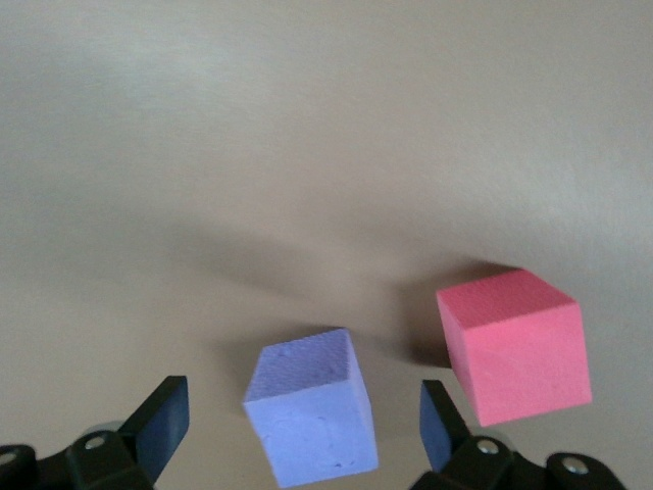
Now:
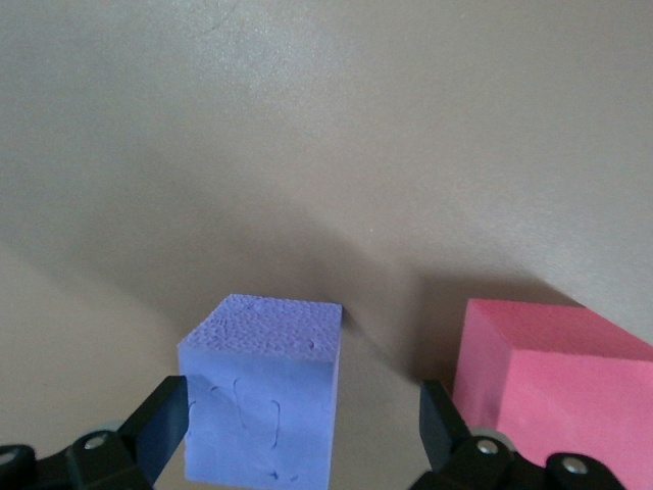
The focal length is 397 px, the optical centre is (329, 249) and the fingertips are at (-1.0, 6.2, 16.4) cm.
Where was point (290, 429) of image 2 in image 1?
[337, 431]
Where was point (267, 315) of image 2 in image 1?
[296, 357]
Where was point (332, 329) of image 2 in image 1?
[343, 352]
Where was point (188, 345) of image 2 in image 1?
[249, 400]
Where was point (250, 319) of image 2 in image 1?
[284, 364]
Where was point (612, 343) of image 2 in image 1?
[534, 300]
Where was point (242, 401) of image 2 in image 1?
[299, 424]
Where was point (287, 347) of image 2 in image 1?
[316, 378]
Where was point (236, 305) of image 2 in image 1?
[271, 356]
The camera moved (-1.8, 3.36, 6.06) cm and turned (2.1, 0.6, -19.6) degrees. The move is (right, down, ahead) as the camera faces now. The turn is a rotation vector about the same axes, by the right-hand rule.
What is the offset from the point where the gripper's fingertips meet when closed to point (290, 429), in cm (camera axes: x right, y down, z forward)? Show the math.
In image 1: (337, 431)
Lens distortion: small
Without the rotation = (337, 431) rotated by (-2.1, -0.6, 19.6) degrees = (268, 440)
Parallax in x = 268 − 290 = -22 px
Pixels from centre = 268 − 329 = -61 px
Depth = (focal length × move right − pixels from centre × move ahead) ÷ parallax = (397 × (-1.8) − (-61) × 6.06) ÷ (-22) = (-714.6 − (-369.66)) ÷ (-22) = -344.94 ÷ (-22) = 15.7 cm
Right of the camera = (x − centre x) × depth ÷ focal length = (290 − 329) × 15.7 ÷ 397 = -1.5 cm
Down from the camera = (y − centre y) × depth ÷ focal length = (429 − 249) × 15.7 ÷ 397 = 7.1 cm
Offset = (right, down, depth) − fingertips = (-1.5, 7.1, 15.7) − (-1.0, 6.2, 16.4) = (-0.5, 0.9, -0.7) cm
Between the fingers? yes
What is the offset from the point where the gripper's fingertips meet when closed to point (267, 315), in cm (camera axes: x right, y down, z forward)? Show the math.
In image 1: (296, 357)
Lens distortion: small
Without the rotation = (296, 357) rotated by (-2.1, -0.6, 19.6) degrees = (254, 354)
Parallax in y = 354 − 315 = 39 px
Pixels from centre = 354 − 249 = 105 px
Depth = (focal length × move down − pixels from centre × move ahead) ÷ parallax = (397 × 3.36 − 105 × 6.06) ÷ 39 = (1333.92 − 636.3) ÷ 39 = 697.62 ÷ 39 = 17.9 cm
Right of the camera = (x − centre x) × depth ÷ focal length = (267 − 329) × 17.9 ÷ 397 = -2.8 cm
Down from the camera = (y − centre y) × depth ÷ focal length = (315 − 249) × 17.9 ÷ 397 = 3.0 cm
Offset = (right, down, depth) − fingertips = (-2.8, 3.0, 17.9) − (-1.0, 6.2, 16.4) = (-1.8, -3.2, 1.5) cm
Between the fingers? no
